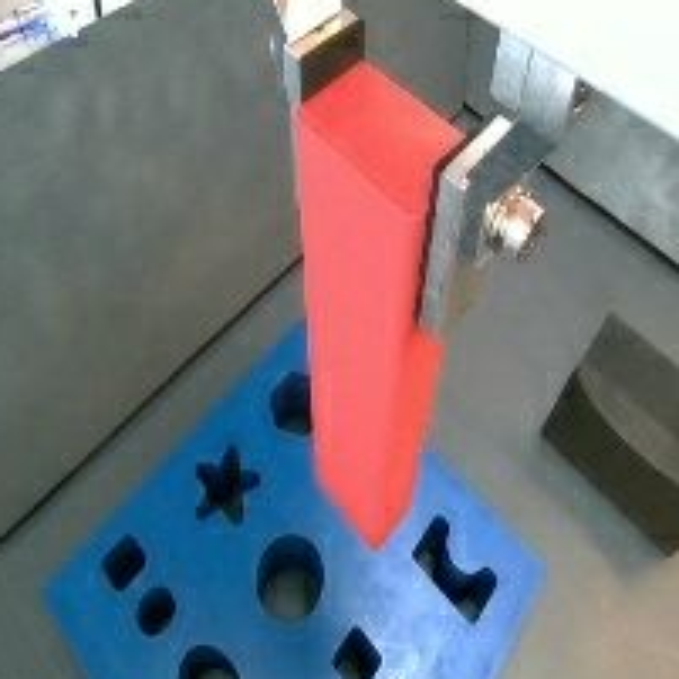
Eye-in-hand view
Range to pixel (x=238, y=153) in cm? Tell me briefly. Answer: From the viewpoint of this photo, pixel (x=238, y=153) is 47.3 cm away.
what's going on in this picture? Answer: a robot gripper is holding a long red block above a blue board with differently shaped holes cut in it, with a dark block off to the side on a grey surface.
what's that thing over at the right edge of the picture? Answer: it's a dark block with a curved face.
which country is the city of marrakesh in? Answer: marrakesh is in morocco.
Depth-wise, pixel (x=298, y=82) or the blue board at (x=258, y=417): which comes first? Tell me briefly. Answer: Weighing pixel (x=298, y=82) against the blue board at (x=258, y=417) for camera distance, the nearer is pixel (x=298, y=82).
